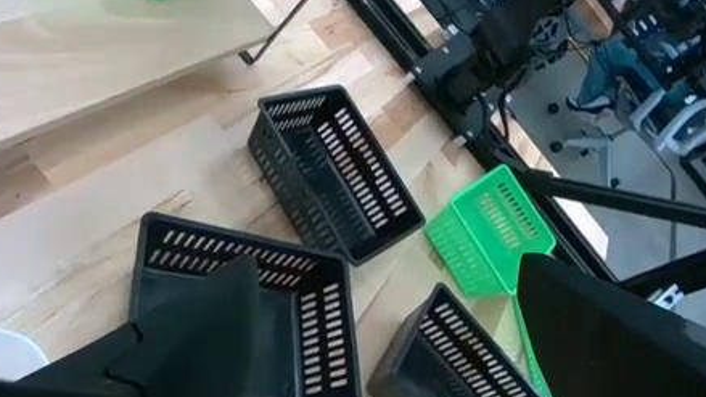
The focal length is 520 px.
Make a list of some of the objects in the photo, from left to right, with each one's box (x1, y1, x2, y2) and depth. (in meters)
black plastic basket: [249, 85, 425, 265]; 0.515 m
green plastic basket: [426, 166, 555, 297]; 0.636 m

